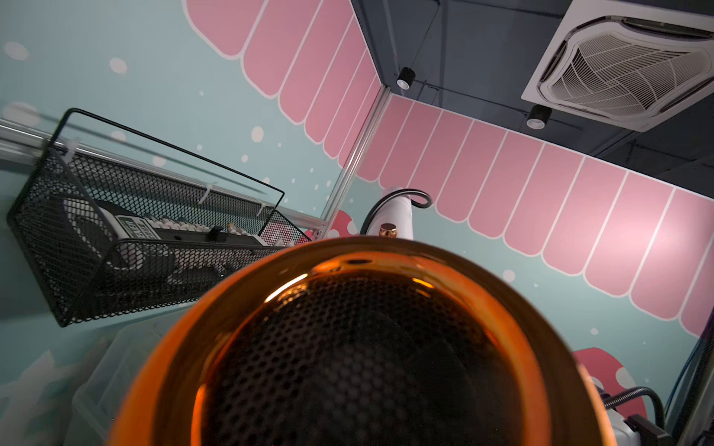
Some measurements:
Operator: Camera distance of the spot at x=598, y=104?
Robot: 193.8 cm
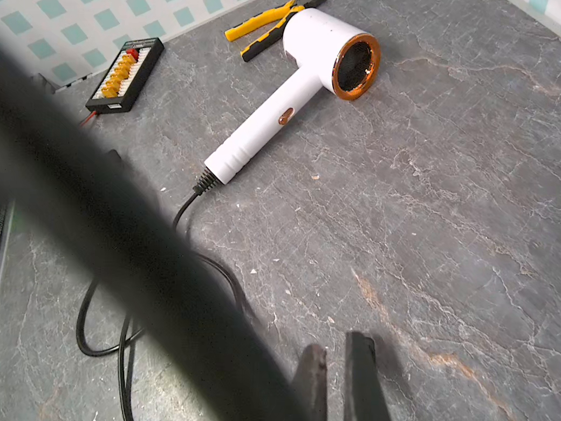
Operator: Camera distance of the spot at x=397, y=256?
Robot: 32.6 cm
